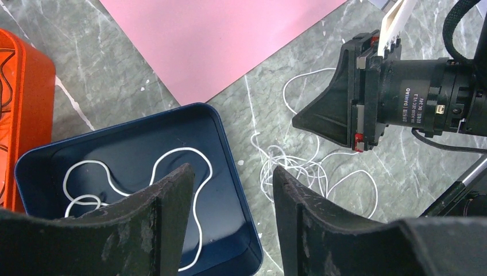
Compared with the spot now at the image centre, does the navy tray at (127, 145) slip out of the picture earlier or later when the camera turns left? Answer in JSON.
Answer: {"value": "later"}
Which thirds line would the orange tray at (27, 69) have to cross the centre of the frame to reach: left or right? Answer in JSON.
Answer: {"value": "right"}
